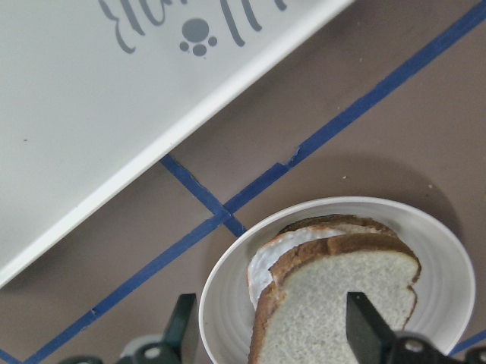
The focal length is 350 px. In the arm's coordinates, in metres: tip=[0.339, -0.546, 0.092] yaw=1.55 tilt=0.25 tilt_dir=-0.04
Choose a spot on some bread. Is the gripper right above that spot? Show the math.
Bread: at (299, 326)
Spot straight below the gripper: (262, 228)
Offset right in the image ~ 0.022 m
Offset up in the image ~ -0.060 m
Image right, in the arm's axes = (cos(yaw), sin(yaw)) = (cos(1.55), sin(1.55)) = (0.021, 1.000)
Image up, in the arm's axes = (-sin(yaw), cos(yaw)) = (-1.000, 0.021)
Move = offset right * image right + offset up * image up = 0.022 * (0.021, 1.000) + (-0.060) * (-1.000, 0.021) = (0.060, 0.021) m
Target = tip + move = (0.339, -0.546) + (0.060, 0.021) = (0.399, -0.525) m
Length of the move = sqrt(0.060**2 + 0.021**2) = 0.064 m
Lined up (within 0.02 m)? 0.064 >= 0.02, so no
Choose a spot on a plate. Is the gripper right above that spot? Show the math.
Plate: at (444, 287)
Spot straight below the gripper: (262, 228)
Offset right in the image ~ 0.135 m
Offset up in the image ~ -0.058 m
Image right, in the arm's axes = (cos(yaw), sin(yaw)) = (cos(1.55), sin(1.55)) = (0.021, 1.000)
Image up, in the arm's axes = (-sin(yaw), cos(yaw)) = (-1.000, 0.021)
Move = offset right * image right + offset up * image up = 0.135 * (0.021, 1.000) + (-0.058) * (-1.000, 0.021) = (0.061, 0.134) m
Target = tip + move = (0.339, -0.546) + (0.061, 0.134) = (0.400, -0.412) m
Length of the move = sqrt(0.061**2 + 0.134**2) = 0.147 m
Lined up (within 0.02 m)? 0.147 >= 0.02, so no
